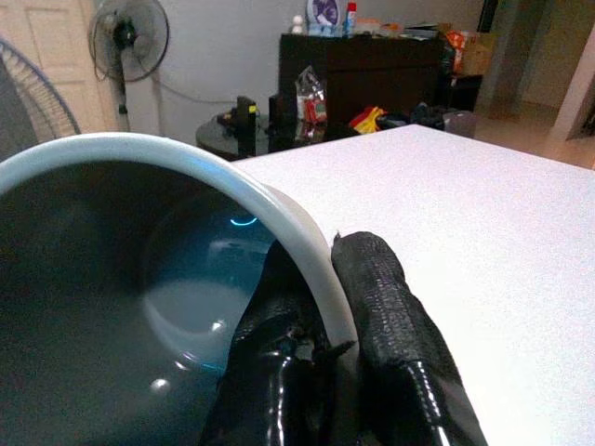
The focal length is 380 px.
In camera coordinates, point 482,309 has a depth of 32 cm.
Depth-wise, of point 224,237 and point 438,334, the nearer is point 438,334.
Of the two, point 499,360 and point 474,177, the one nearest the camera is point 499,360.
Measured from the camera, the closer of point 231,237 and point 63,146 is point 63,146.
